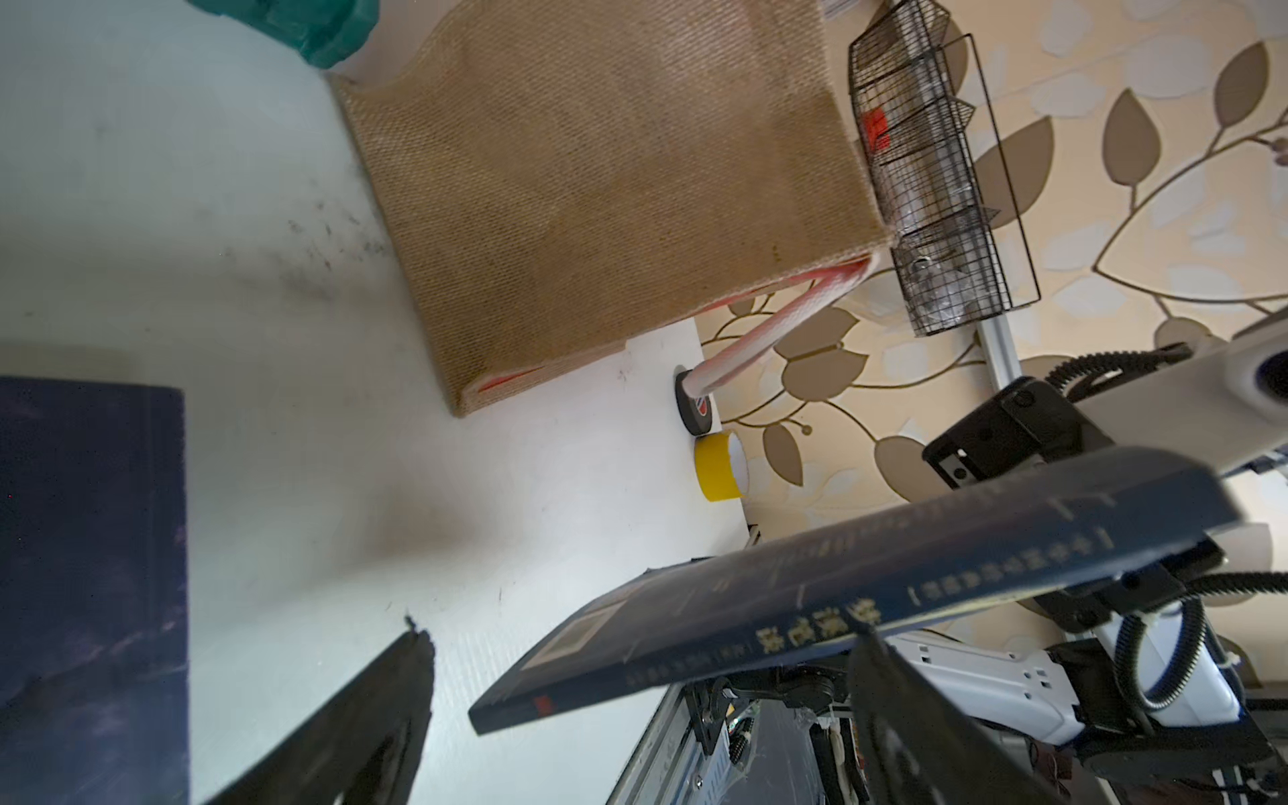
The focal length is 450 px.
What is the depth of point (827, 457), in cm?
75.5
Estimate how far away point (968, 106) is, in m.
0.620
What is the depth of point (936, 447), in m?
0.260
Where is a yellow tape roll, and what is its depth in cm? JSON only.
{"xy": [722, 466], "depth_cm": 59.1}
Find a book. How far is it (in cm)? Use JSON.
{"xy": [836, 593], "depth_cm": 9.5}
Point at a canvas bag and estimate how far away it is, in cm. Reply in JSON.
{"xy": [614, 209], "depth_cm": 24.1}
